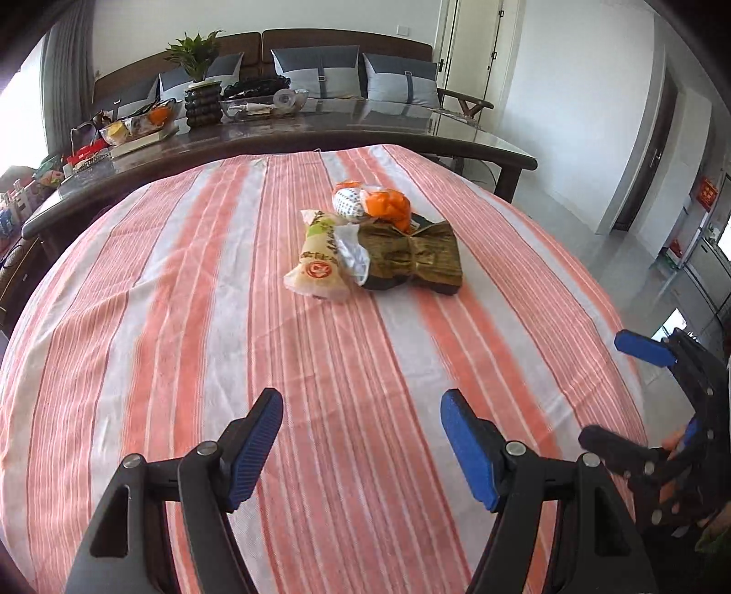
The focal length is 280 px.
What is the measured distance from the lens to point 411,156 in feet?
1.288

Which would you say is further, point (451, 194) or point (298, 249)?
point (451, 194)

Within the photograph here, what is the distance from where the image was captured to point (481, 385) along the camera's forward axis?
0.152m

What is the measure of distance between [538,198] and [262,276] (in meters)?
2.339

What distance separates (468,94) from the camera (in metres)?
2.177

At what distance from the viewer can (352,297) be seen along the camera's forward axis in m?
0.189

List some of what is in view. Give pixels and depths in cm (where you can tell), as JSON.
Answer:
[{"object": "orange-and-white striped cloth", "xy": [183, 320], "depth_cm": 16.1}, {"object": "crumpled brown-green wrapper", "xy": [411, 256], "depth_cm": 18.3}, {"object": "potted plant", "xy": [201, 87]}, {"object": "cream snack wrapper", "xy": [320, 261], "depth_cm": 17.2}, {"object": "white dotted ball", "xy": [350, 204], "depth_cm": 21.1}, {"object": "long dark table", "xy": [366, 133], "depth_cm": 43.8}]

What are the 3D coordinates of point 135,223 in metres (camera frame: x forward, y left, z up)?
(0.237, 0.266, 0.109)

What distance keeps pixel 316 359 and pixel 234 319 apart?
0.061 m

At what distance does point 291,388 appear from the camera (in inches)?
5.55

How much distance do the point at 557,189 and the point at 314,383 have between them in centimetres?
263.8

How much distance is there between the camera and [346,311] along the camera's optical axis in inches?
7.09

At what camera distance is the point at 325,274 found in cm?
17.1

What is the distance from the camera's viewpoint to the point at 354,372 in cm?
15.2

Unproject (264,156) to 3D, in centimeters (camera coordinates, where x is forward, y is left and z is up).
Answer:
(37.7, 15.4, 25.3)

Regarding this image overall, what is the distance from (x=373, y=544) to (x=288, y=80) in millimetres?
839

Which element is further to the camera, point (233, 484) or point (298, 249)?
point (298, 249)

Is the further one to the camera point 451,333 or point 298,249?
point 298,249
